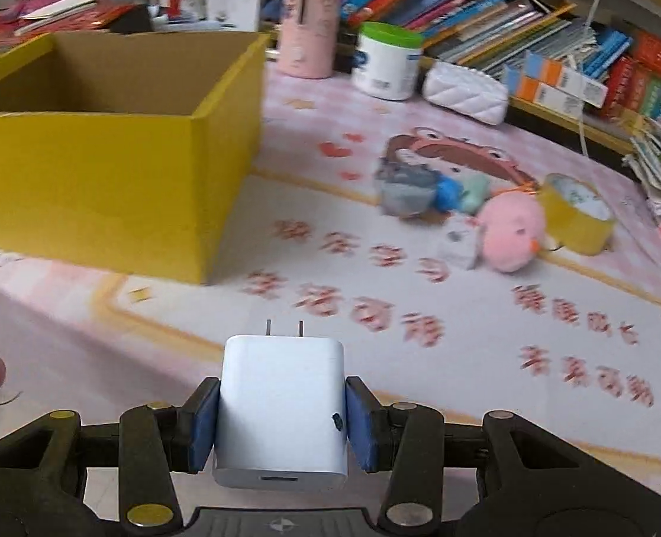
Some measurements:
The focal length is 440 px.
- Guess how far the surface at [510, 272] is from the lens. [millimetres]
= 357
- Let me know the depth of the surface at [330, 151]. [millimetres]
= 453
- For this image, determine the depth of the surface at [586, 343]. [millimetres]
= 310
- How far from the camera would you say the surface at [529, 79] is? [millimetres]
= 629
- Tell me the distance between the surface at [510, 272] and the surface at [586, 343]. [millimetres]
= 90
